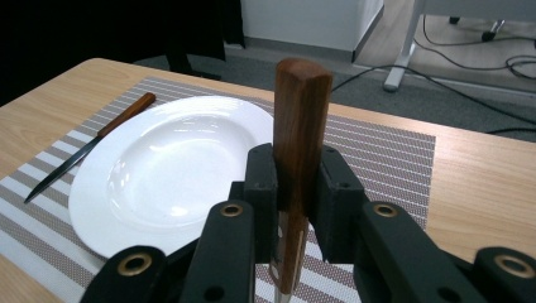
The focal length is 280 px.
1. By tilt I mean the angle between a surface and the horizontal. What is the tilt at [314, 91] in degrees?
73
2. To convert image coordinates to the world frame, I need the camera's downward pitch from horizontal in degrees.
45
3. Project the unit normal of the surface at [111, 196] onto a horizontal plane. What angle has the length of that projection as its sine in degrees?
43
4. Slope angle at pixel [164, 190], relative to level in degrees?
1
